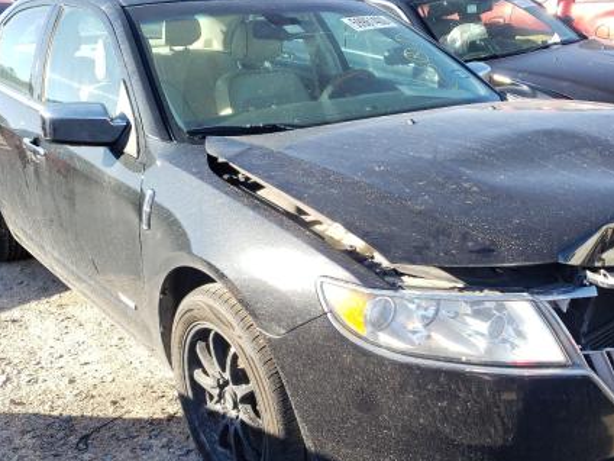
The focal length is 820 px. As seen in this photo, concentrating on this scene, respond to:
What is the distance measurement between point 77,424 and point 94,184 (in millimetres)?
989

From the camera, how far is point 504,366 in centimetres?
201

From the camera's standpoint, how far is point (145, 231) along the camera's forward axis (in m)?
3.00

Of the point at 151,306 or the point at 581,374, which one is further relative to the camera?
the point at 151,306

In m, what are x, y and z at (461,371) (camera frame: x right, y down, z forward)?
(0.39, 0.35, 2.02)

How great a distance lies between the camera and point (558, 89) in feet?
18.7

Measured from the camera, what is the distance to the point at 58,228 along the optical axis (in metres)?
3.85

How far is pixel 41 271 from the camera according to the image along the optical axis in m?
5.25

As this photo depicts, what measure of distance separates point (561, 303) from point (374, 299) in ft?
1.59

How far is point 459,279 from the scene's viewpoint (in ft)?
6.95

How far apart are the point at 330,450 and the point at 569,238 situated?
0.88 m

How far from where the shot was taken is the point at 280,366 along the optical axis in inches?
93.0

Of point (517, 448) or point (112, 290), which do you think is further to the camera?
point (112, 290)

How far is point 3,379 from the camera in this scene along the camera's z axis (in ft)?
12.7

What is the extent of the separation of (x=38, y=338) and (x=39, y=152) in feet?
3.35

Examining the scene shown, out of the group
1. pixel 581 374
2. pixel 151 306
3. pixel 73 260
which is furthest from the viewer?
pixel 73 260

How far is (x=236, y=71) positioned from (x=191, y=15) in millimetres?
357

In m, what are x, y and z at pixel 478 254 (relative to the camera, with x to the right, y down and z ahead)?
(0.45, 0.06, 2.10)

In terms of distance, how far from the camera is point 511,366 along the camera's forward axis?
79.0 inches

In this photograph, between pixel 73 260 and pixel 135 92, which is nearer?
pixel 135 92

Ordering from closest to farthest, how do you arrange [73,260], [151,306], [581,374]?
[581,374] < [151,306] < [73,260]

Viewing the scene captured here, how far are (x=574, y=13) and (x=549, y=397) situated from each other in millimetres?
7483

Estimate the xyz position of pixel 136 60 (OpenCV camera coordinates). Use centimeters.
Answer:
(-65, -65, 325)
